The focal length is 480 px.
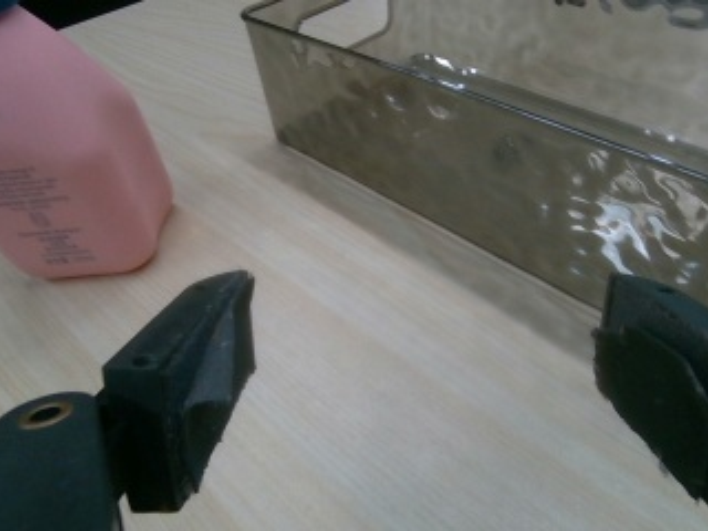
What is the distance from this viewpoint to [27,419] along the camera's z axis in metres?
0.063

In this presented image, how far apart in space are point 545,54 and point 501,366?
0.723 feet

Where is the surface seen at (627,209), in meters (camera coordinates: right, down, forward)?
(0.093, -0.019, 0.158)

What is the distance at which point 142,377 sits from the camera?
65 millimetres

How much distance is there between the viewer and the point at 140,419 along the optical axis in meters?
0.066

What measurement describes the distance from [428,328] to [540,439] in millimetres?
61

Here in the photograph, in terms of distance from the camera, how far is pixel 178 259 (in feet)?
0.803

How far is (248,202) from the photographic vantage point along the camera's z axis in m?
0.270

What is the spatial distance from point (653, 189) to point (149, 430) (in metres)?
0.154

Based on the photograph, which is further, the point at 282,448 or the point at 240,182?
the point at 240,182

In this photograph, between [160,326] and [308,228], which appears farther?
[308,228]

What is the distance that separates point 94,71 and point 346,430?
0.581ft

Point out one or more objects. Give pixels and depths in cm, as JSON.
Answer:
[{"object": "bottle", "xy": [32, 167], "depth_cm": 18.9}]

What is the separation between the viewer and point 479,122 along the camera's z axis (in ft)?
0.588

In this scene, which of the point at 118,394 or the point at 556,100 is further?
the point at 556,100

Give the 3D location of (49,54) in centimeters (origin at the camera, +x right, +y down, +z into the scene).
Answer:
(-11.3, -7.9, 18.5)

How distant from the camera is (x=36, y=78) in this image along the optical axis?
18.0 centimetres

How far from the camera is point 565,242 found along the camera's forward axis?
186 mm
